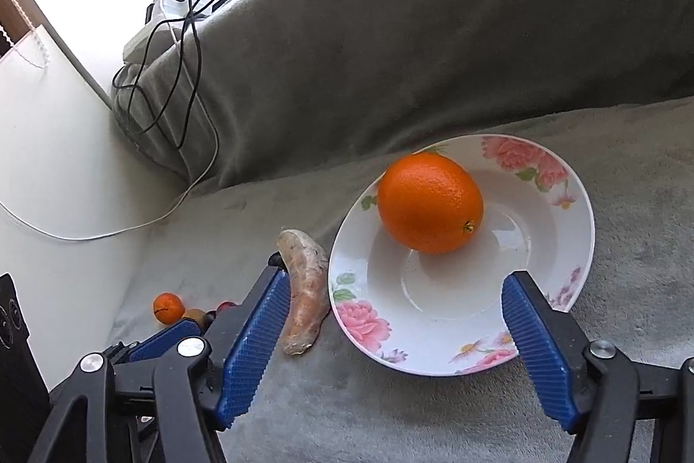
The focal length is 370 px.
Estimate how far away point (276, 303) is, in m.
0.100
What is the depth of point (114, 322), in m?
0.391
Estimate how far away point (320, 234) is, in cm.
32.3
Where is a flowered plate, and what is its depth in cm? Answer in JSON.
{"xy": [419, 313], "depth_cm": 22.9}
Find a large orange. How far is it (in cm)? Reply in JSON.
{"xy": [428, 199], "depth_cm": 22.2}
